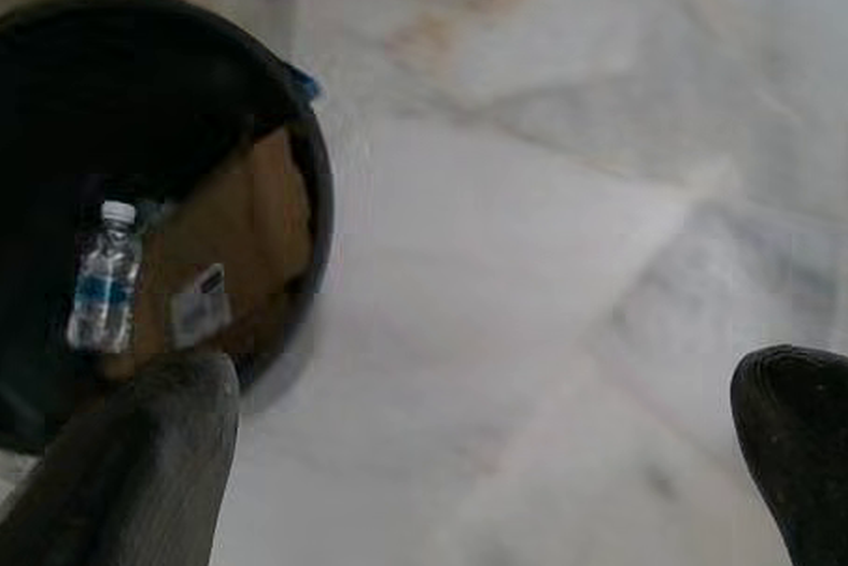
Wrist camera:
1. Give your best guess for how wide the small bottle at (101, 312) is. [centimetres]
4.7 centimetres
